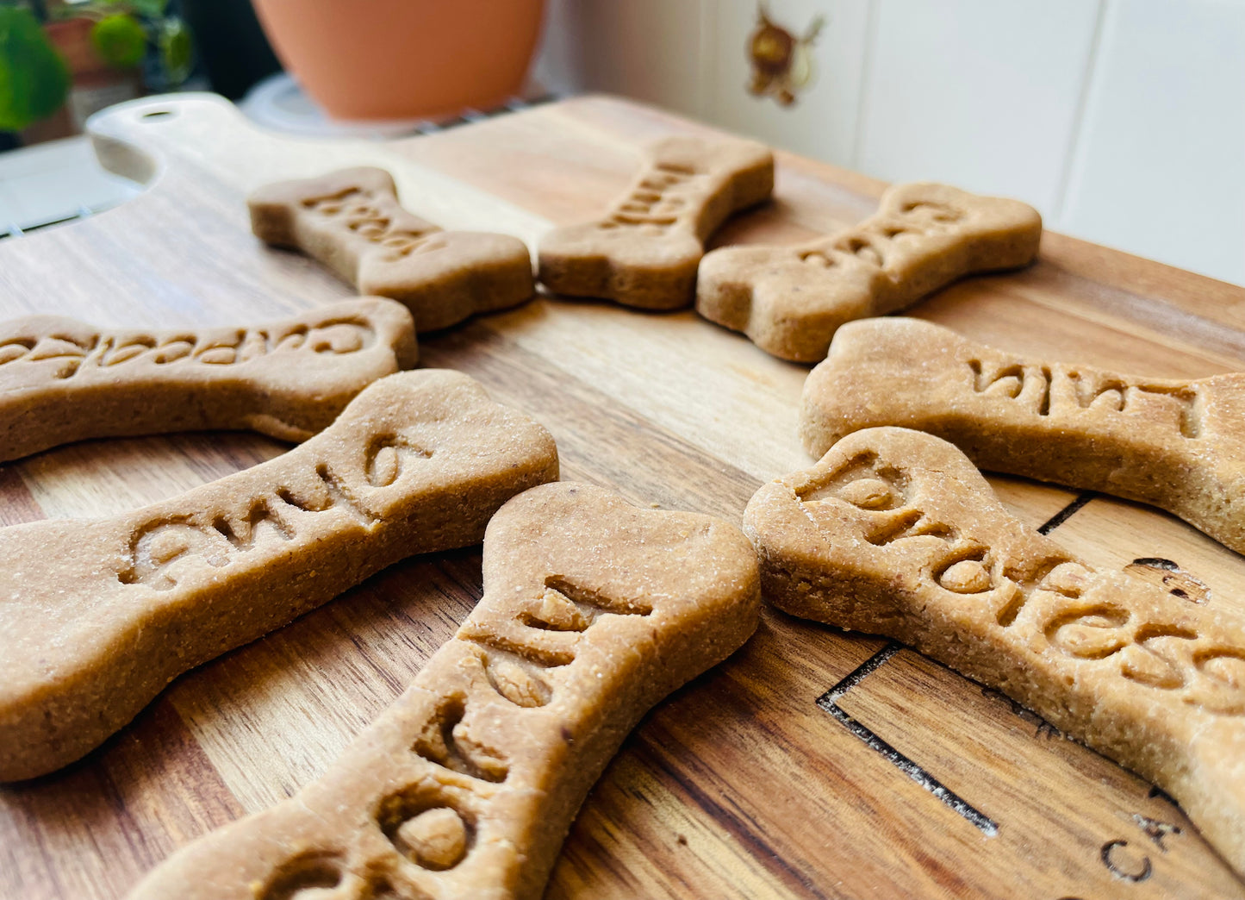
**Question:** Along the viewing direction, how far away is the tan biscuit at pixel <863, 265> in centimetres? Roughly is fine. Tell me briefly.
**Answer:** Looks like 28 centimeters.

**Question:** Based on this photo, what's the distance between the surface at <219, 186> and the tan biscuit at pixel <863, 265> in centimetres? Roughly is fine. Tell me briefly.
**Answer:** It comes to 18 centimeters.

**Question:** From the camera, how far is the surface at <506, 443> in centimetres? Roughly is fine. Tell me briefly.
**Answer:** Approximately 23 centimeters.

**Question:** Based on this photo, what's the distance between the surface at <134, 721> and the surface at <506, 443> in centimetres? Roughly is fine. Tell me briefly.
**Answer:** About 7 centimeters.

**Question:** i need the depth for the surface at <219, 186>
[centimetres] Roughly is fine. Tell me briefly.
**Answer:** Estimated at 36 centimeters.

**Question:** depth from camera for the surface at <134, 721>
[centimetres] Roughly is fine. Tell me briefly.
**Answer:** Maybe 20 centimeters.

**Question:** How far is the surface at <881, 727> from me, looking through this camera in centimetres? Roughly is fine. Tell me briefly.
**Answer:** Depth: 19 centimeters.

